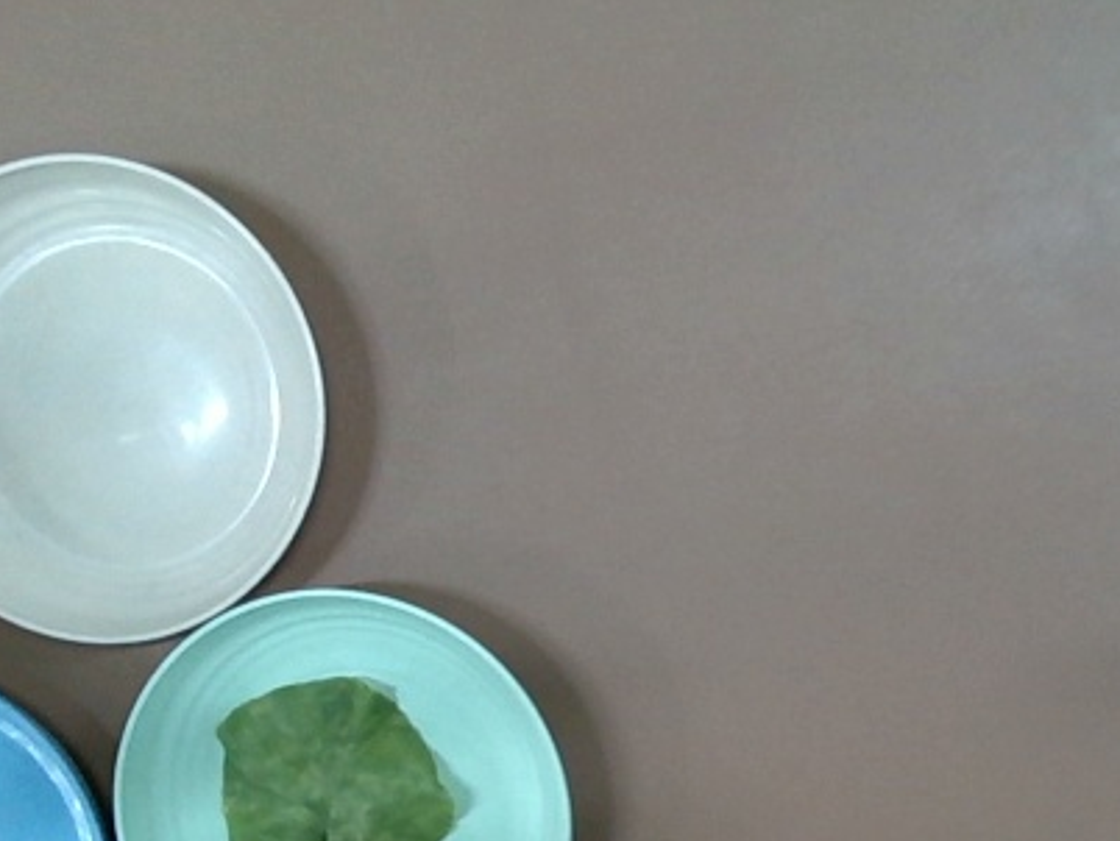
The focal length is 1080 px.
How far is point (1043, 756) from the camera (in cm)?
45.4
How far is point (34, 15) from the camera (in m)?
0.436
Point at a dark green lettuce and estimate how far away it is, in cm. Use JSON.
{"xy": [335, 803], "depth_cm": 45.3}
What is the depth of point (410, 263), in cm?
44.1
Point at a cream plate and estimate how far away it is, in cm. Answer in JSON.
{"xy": [96, 407], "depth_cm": 45.1}
